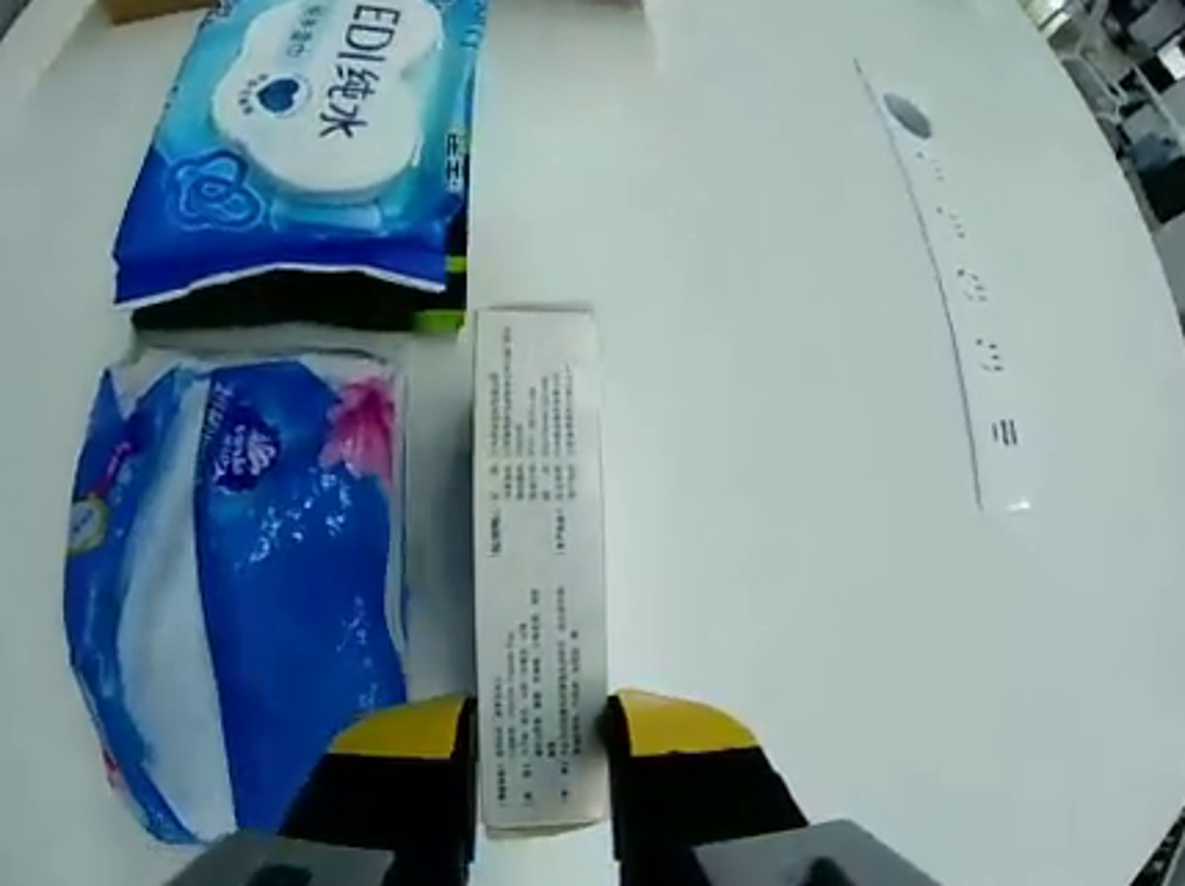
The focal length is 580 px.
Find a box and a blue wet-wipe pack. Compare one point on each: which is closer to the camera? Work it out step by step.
Box: pixel (534, 390), depth ≈ 12.5 cm
Blue wet-wipe pack: pixel (313, 128), depth ≈ 15.1 cm
Comparison: 12.5 < 15.1
Closer to the camera: box
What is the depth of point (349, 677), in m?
0.120
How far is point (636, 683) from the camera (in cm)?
17.7
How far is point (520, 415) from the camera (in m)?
0.123
